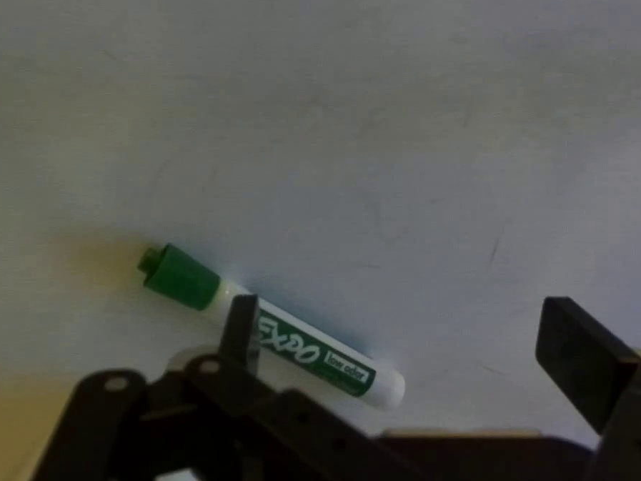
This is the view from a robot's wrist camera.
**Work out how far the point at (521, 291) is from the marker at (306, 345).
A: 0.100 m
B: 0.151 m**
A

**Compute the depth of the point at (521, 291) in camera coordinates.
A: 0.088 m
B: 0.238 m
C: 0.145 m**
B

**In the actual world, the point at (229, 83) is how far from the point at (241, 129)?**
0.016 m

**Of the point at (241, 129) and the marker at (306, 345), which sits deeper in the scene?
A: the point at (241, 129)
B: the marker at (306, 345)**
B

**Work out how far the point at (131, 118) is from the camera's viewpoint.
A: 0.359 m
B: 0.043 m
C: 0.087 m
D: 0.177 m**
D

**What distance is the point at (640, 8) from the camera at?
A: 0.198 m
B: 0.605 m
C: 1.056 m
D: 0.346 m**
A

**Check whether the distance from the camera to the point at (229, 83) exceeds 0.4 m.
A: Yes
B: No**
B

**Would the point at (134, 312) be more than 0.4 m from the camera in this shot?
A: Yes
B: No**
B

